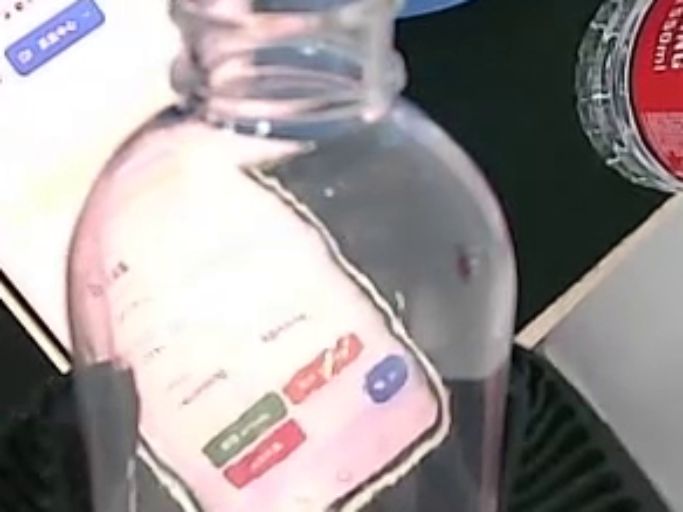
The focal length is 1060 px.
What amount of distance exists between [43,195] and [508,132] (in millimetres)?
124

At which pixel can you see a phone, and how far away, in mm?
(19, 92), 242 mm

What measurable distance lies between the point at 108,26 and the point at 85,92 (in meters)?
0.016

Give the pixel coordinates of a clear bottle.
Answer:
(286, 302)

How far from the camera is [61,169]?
247 millimetres

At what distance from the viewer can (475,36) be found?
0.281 m

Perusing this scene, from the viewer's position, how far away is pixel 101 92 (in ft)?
0.811

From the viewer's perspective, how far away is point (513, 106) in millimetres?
287

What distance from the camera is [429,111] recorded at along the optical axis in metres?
0.280

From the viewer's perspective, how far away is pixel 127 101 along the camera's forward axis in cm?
24.9

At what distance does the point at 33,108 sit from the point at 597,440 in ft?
0.567

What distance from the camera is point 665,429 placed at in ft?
1.291

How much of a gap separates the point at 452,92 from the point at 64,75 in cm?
10.0

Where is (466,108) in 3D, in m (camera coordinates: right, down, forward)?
(0.034, -0.040, 0.283)

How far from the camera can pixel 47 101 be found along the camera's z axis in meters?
0.244

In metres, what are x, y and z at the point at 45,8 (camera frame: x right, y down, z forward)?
(-0.067, -0.056, 0.241)
